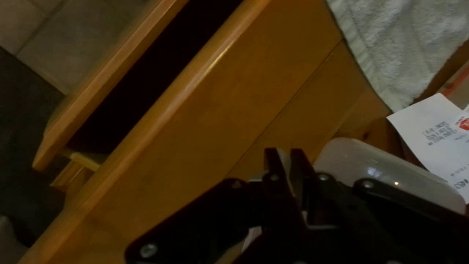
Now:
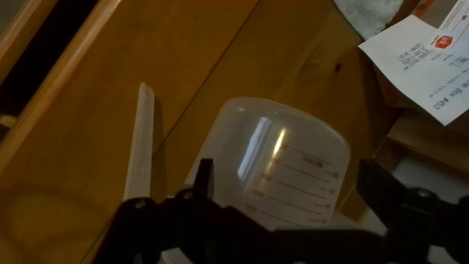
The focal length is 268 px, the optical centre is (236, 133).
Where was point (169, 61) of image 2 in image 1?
[225, 130]
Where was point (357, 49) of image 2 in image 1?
[385, 120]
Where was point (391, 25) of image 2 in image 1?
[419, 100]
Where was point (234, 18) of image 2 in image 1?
[282, 97]
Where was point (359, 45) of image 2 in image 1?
[387, 117]
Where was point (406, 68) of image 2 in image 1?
[430, 143]
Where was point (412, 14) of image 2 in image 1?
[439, 91]
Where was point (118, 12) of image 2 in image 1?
[193, 94]
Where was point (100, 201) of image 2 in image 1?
hidden
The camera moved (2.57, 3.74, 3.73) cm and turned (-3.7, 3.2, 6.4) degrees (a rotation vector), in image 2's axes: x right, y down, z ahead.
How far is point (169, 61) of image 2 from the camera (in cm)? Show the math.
Same point in image 1: (225, 130)
Lens distortion: small
With the camera's turn undone = (225, 130) rotated by (3.7, -3.2, -6.4) degrees = (209, 115)
Parallax in y = 115 − 61 = 54 px
Pixels from centre = 115 − 133 = -18 px
Depth = (focal length × move down − pixels from centre × move ahead) ÷ parallax = (268 × 3.74 − (-18) × 3.73) ÷ 54 = (1002.32 − (-67.14)) ÷ 54 = 1069.46 ÷ 54 = 19.8 cm
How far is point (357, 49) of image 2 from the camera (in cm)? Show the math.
Same point in image 1: (385, 120)
Lens distortion: small
With the camera's turn undone = (385, 120) rotated by (3.7, -3.2, -6.4) degrees = (364, 88)
Parallax in y = 88 − 49 = 39 px
Pixels from centre = 88 − 133 = -45 px
Depth = (focal length × move down − pixels from centre × move ahead) ÷ parallax = (268 × 3.74 − (-45) × 3.73) ÷ 39 = (1002.32 − (-167.85)) ÷ 39 = 1170.17 ÷ 39 = 30.0 cm
